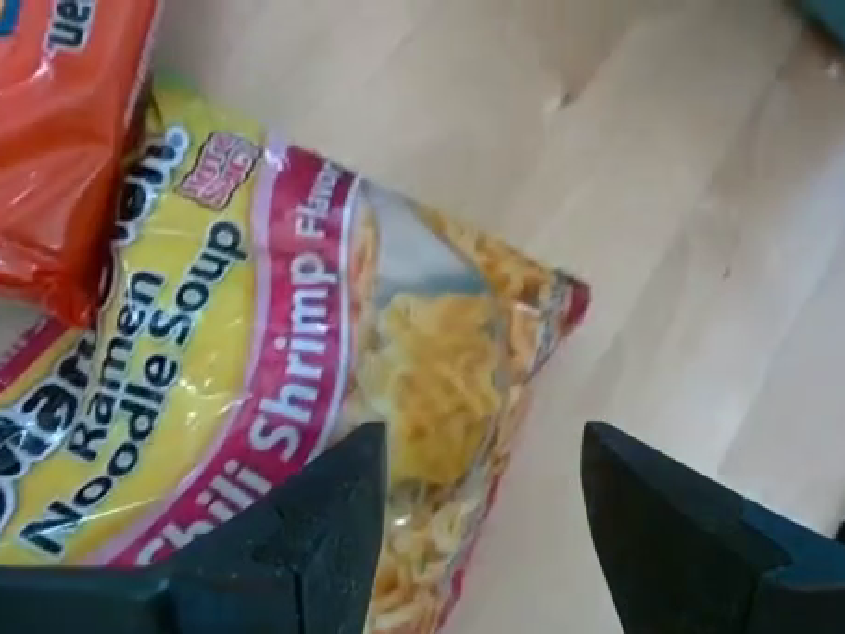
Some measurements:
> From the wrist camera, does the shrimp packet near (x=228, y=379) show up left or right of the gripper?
left
